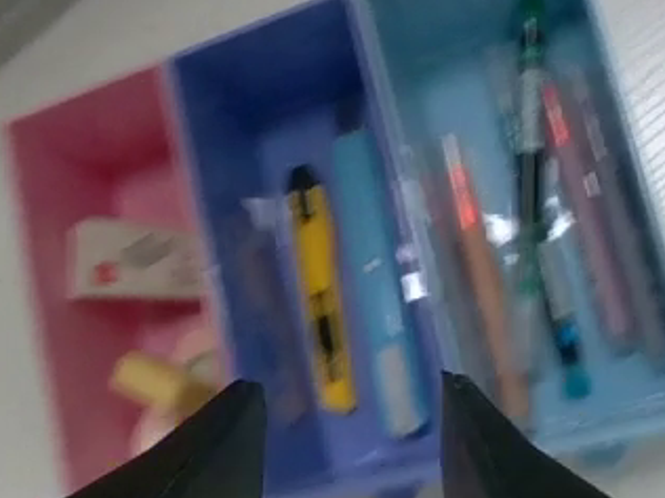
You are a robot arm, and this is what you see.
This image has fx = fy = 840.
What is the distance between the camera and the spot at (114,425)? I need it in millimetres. 331 mm
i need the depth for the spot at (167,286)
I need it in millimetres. 339 mm
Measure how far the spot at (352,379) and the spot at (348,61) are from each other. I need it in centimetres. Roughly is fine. 12 cm
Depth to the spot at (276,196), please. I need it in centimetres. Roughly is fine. 36 cm
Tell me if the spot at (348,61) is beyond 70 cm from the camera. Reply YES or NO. NO
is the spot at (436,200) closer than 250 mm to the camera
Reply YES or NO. NO
